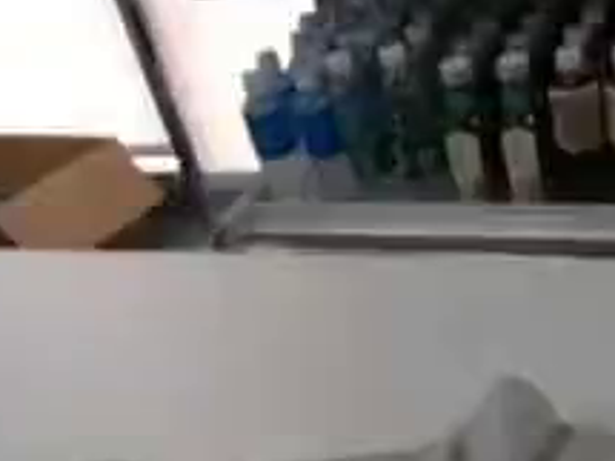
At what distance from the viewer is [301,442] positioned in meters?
0.28

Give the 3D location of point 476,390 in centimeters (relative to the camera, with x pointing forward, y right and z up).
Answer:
(27.4, 5.0, -4.7)

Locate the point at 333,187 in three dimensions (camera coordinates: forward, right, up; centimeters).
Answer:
(132.0, 4.0, 5.6)

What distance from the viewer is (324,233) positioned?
1255 millimetres

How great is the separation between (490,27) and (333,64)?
207mm

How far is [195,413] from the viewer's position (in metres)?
0.31

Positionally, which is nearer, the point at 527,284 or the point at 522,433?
the point at 522,433

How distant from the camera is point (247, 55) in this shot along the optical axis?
6.904ft

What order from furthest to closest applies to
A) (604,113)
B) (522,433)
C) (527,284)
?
(604,113), (527,284), (522,433)

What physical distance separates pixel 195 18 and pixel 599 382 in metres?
1.95

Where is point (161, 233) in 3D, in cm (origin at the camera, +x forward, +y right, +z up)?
(226.5, -31.7, -1.3)

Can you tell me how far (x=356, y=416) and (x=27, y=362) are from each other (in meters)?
0.14

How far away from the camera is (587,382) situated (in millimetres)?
262

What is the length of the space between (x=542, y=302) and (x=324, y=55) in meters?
1.06

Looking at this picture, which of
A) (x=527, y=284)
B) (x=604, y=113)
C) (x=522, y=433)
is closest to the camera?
(x=522, y=433)

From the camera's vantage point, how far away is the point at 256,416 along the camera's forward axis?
0.30m

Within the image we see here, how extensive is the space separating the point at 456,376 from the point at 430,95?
0.95 meters

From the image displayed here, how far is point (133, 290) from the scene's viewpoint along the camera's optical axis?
394 mm

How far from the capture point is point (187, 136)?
2287mm

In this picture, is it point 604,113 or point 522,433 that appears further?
point 604,113

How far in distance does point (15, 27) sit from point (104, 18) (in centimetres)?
27.7

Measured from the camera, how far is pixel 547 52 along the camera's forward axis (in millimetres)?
1135
